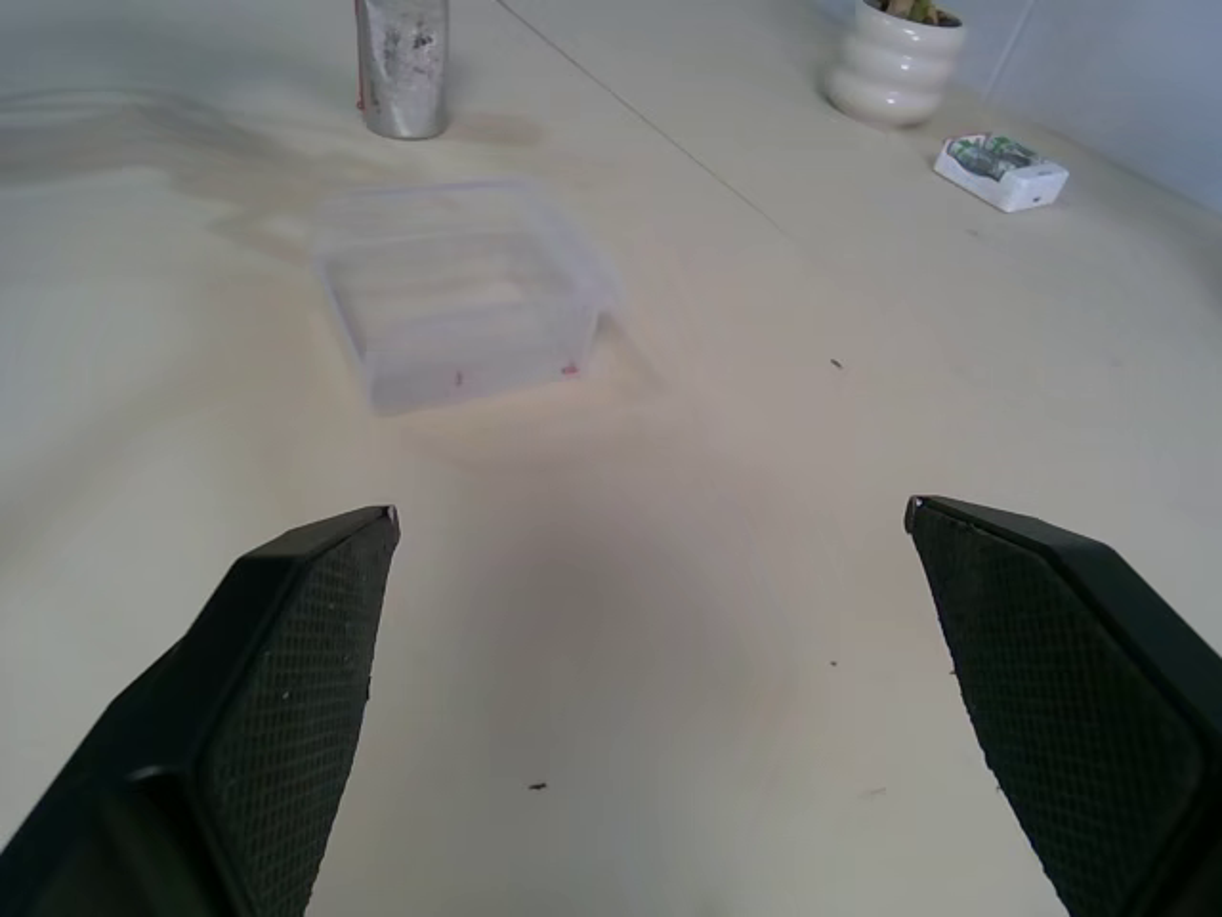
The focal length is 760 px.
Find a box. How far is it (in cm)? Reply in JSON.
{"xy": [995, 167], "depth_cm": 52.5}
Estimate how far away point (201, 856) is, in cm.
5.7
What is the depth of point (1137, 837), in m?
0.061
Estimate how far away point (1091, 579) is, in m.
0.070
